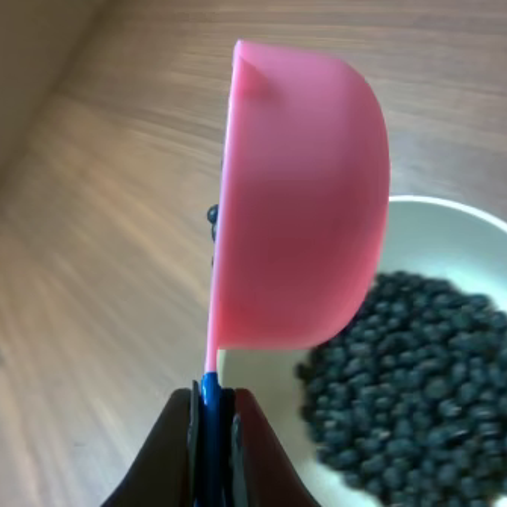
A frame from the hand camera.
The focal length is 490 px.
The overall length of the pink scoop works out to 0.059 m.
